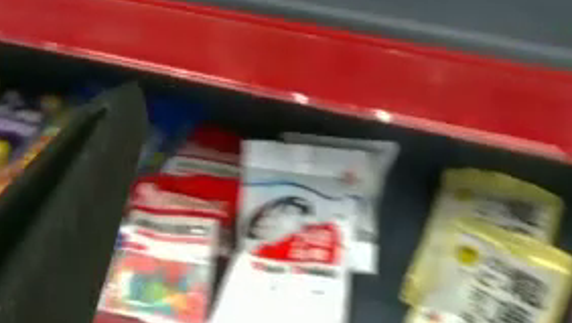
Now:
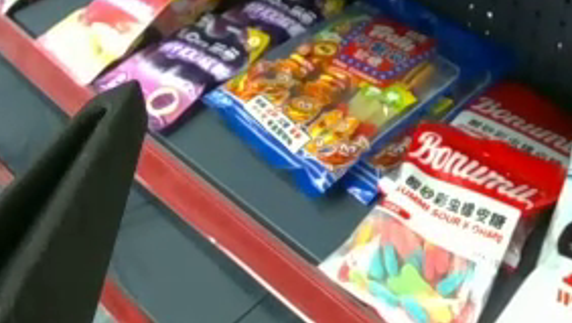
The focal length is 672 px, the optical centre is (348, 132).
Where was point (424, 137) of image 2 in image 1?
[141, 187]
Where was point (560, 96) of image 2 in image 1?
[242, 123]
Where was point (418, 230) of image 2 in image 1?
[154, 254]
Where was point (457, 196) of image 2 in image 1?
[173, 222]
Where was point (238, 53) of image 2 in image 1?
out of view
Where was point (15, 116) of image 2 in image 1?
out of view
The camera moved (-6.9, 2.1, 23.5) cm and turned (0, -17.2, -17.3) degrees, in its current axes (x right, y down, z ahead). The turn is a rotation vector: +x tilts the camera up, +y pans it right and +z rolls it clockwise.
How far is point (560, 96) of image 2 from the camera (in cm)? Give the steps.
Match in image 1: (242, 123)
Lens distortion: small
Corrected for the turn = (242, 123) rotated by (0, 17.2, 17.3) degrees = (450, 122)
Disparity in x = 450 - 560 = -110 px
Pixels from centre = 450 - 348 = 102 px
Depth = (focal length * move right - pixels from centre * move ahead) / disparity = (672 * (-6.9) - 102 * 23.5) / (-110) = (-4636.8 - 2397) / (-110) = -7033.8 / (-110) = 63.9 cm
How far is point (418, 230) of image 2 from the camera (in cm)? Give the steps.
Match in image 1: (154, 254)
Lens distortion: small
Corrected for the turn = (154, 254) rotated by (0, 17.2, 17.3) degrees = (332, 218)
Disparity in x = 332 - 418 = -86 px
Pixels from centre = 332 - 348 = -16 px
Depth = (focal length * move right - pixels from centre * move ahead) / disparity = (672 * (-6.9) - (-16) * 23.5) / (-86) = (-4636.8 - (-376)) / (-86) = -4260.8 / (-86) = 49.5 cm
